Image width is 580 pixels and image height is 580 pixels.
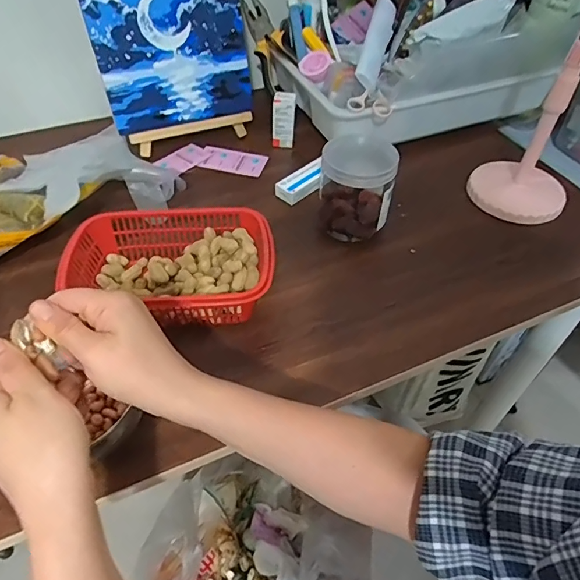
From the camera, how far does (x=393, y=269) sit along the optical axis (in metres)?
0.53

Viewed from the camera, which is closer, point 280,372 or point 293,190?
point 280,372

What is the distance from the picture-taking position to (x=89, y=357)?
11.33 inches

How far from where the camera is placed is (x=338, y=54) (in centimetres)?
64.4

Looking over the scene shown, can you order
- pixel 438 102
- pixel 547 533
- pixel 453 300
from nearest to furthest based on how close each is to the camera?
1. pixel 547 533
2. pixel 453 300
3. pixel 438 102

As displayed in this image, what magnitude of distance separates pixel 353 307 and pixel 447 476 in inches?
8.34

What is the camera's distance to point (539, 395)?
4.249 ft

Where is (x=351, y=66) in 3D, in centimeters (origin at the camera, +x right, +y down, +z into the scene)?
(8.5, -30.8, 62.5)

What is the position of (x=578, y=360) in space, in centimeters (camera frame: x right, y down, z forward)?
(76.4, 18.7, 120.4)

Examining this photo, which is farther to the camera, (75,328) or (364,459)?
(364,459)

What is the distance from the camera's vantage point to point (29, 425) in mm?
253

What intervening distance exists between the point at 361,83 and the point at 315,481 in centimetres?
49.3

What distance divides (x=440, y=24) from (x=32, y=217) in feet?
1.74

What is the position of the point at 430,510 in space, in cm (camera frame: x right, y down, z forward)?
(9.6, 15.1, 31.1)

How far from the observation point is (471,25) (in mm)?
554

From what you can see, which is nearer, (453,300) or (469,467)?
(469,467)

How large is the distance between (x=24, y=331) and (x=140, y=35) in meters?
0.44

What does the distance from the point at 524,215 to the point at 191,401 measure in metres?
0.48

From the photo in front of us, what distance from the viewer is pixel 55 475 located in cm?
24.6

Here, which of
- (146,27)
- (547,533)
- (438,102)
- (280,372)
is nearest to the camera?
(547,533)

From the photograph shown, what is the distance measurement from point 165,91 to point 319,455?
516 mm

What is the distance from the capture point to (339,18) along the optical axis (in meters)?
0.66

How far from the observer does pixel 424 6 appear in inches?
23.00
